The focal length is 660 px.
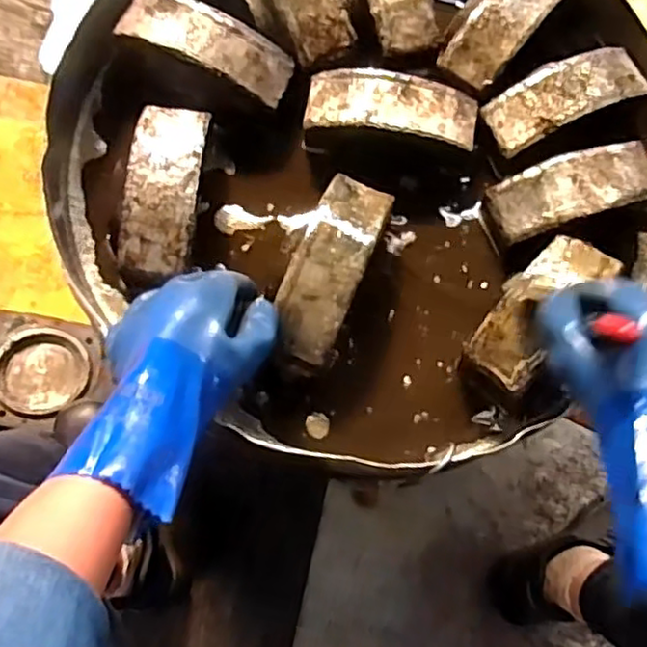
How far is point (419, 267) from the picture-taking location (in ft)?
2.05

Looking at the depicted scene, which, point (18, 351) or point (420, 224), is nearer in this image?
point (420, 224)

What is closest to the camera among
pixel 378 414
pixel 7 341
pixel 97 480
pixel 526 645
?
pixel 97 480

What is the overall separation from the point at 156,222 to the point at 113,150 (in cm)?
12.4

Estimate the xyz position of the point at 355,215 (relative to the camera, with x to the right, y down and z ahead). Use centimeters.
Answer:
(3.0, -9.6, 58.6)

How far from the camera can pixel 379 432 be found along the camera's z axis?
592mm

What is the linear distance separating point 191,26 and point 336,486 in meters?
0.58

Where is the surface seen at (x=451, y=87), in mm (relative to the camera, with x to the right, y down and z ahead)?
(126, -230, 632)

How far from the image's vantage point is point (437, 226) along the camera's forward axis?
638 millimetres

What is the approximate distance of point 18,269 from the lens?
41.09 inches

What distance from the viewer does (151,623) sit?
0.86 meters

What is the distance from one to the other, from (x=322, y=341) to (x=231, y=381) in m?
0.09

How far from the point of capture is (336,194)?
0.59 metres

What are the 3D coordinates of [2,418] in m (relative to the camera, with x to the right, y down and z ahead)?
(-0.419, 0.125, 0.917)

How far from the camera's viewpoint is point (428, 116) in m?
0.61

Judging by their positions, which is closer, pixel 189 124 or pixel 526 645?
pixel 189 124

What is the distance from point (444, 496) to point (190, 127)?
560 mm

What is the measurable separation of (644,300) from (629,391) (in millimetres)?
68

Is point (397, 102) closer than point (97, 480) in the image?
No

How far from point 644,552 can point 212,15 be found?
571 millimetres

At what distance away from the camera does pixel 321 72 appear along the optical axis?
64.2 cm

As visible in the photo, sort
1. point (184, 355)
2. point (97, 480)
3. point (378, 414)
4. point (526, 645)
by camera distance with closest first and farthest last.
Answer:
point (97, 480) → point (184, 355) → point (378, 414) → point (526, 645)

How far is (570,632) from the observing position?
836mm
